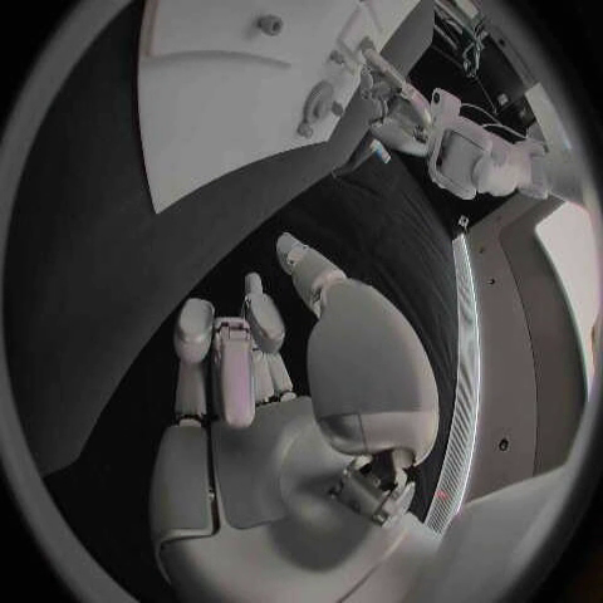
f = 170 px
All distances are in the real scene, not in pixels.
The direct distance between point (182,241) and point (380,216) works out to 134.0 cm.
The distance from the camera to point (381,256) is 99.8 cm.
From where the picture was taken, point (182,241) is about 18.7 cm away.
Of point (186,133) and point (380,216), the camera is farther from point (380,216).
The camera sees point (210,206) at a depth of 19.5 cm.
